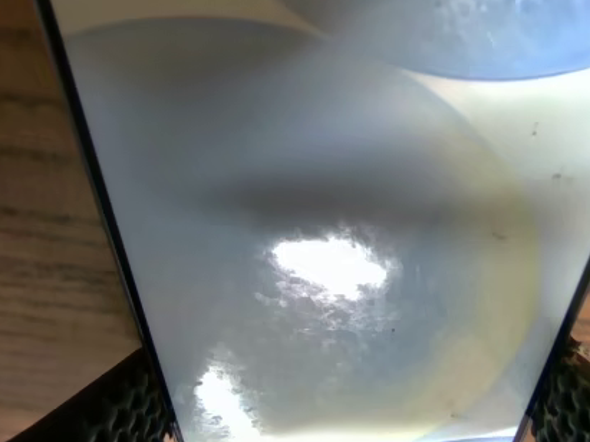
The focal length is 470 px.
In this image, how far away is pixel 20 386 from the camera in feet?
0.356

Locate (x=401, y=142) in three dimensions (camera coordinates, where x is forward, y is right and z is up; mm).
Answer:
(61, 14, 10)

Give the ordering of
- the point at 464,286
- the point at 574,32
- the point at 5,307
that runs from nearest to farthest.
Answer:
the point at 574,32, the point at 464,286, the point at 5,307

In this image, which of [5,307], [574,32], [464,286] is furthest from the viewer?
[5,307]

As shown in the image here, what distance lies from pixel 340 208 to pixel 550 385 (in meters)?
0.056

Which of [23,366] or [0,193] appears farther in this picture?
[23,366]

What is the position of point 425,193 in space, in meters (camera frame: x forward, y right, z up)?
(0.064, 0.018, 0.004)

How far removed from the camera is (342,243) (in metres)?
0.070

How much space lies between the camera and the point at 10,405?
4.44 inches

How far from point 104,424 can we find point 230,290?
0.090 feet

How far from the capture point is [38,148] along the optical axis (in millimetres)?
73

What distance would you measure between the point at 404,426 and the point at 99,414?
56 mm

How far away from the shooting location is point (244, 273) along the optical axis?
7.4 cm

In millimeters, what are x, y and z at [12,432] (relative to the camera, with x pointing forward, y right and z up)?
(119, -68, -51)

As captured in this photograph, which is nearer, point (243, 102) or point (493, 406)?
point (243, 102)

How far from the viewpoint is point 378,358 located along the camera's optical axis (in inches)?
3.24

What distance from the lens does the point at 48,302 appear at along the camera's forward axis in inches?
3.66

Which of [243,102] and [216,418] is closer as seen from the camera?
[243,102]

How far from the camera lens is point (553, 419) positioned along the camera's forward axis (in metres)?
0.082

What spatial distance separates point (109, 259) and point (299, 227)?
39 mm

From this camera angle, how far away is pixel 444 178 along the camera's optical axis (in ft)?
0.207

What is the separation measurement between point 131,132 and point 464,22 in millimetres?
44
